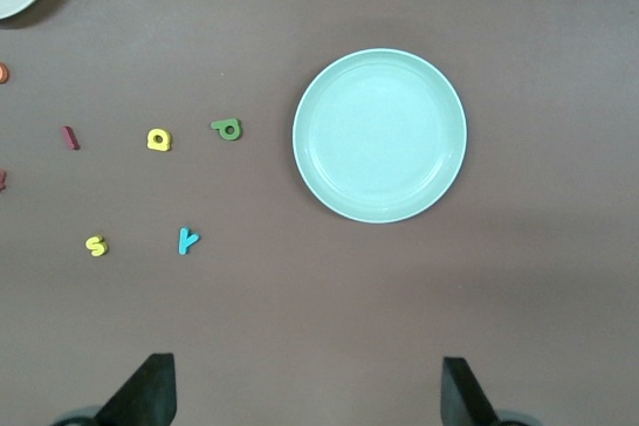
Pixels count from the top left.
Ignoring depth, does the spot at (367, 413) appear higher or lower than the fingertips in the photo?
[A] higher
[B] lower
B
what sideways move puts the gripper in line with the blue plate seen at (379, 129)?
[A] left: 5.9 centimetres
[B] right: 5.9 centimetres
B
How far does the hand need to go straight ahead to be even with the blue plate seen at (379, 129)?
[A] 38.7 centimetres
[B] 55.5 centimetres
A
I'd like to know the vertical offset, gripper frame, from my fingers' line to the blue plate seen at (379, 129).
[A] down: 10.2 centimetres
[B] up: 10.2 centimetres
B
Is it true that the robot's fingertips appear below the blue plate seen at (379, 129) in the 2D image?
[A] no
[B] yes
B
